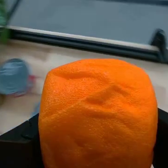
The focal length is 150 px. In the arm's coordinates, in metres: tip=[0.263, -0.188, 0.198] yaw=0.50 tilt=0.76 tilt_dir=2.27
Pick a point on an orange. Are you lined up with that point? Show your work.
Orange: at (98, 114)
Going straight down, the gripper lands at: (102, 108)
Gap right in the picture ≈ 0.001 m
Gap up in the picture ≈ -0.012 m
Picture right, in the arm's axes = (cos(yaw), sin(yaw)) = (cos(0.50), sin(0.50)) = (0.878, 0.479)
Picture up, in the arm's axes = (-sin(yaw), cos(yaw)) = (-0.479, 0.878)
Move = gap right · picture right + gap up · picture up = 0.001 · (0.878, 0.479) + (-0.012) · (-0.479, 0.878) = (0.007, -0.010) m
Goal = tip + move = (0.263, -0.188) + (0.007, -0.010) = (0.270, -0.198) m
Length of the move = √(0.007² + (-0.010)²) = 0.012 m
Lined up (within 0.02 m)? 0.012 < 0.02, so yes
